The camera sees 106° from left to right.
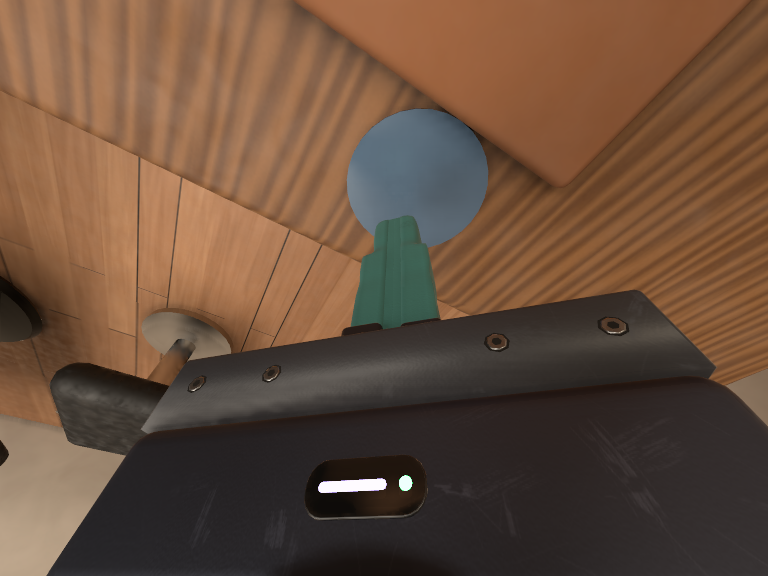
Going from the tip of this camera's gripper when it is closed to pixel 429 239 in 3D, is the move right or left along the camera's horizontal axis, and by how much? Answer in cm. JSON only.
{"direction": "right", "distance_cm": 2.2}

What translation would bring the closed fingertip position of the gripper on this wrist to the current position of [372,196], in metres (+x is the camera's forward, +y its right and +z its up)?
(0.022, -0.015, 0.027)

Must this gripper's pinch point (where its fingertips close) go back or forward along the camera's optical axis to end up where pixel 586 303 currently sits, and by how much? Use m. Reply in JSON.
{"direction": "back", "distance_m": 0.091}

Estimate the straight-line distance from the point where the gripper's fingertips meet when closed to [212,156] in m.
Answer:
0.114

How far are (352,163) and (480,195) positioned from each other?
75mm

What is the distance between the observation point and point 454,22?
0.115 metres

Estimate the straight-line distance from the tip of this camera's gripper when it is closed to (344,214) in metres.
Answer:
0.049

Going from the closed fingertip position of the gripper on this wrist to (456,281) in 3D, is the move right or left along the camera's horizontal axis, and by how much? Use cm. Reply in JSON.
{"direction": "right", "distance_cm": 4.5}

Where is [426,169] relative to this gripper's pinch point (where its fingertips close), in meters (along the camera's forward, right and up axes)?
(0.010, 0.016, 0.038)

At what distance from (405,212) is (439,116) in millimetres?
53

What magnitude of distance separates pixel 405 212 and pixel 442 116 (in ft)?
0.175

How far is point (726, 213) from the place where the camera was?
0.171m

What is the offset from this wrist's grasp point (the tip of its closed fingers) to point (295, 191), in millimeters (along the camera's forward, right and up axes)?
(23, -60, 30)

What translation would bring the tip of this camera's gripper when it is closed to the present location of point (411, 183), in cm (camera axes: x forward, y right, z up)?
(1.6, 0.8, 3.2)

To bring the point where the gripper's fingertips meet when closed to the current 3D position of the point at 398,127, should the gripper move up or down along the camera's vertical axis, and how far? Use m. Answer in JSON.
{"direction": "up", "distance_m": 0.054}

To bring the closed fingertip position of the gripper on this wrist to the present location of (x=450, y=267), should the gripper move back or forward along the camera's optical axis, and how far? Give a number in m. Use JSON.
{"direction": "forward", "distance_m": 0.054}

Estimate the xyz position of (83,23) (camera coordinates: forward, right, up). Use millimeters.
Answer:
(129, -132, 117)

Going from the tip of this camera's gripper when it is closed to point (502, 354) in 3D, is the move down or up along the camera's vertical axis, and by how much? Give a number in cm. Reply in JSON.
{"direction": "down", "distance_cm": 4.0}

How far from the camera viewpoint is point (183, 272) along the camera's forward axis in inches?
50.13

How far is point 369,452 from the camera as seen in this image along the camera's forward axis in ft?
0.157
